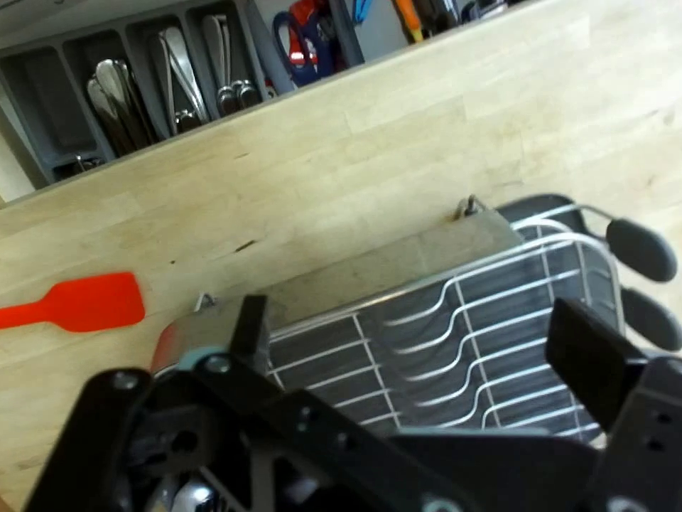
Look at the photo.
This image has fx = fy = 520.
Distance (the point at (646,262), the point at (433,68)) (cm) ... 20.7
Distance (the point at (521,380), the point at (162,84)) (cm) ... 47.0
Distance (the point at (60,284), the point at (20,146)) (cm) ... 21.9
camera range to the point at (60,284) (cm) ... 44.4
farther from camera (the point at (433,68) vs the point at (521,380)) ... point at (521,380)
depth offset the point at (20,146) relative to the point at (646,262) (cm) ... 18.5
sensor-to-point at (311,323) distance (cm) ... 34.7
